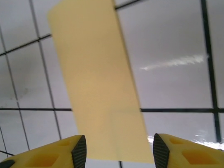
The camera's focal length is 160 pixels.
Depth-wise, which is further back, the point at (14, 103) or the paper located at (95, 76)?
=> The point at (14, 103)
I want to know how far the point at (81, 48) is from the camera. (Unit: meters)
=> 0.186 m
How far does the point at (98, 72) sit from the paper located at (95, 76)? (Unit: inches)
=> 0.2 in
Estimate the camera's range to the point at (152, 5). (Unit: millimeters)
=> 135 mm
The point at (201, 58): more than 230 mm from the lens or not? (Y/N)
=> N
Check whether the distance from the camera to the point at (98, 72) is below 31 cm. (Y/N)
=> Y
